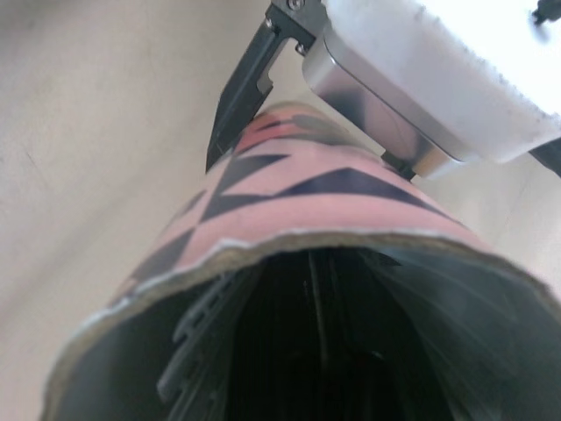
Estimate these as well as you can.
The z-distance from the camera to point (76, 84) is 156 mm.
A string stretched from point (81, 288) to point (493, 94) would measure 171 mm.
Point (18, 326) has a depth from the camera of 148 mm.
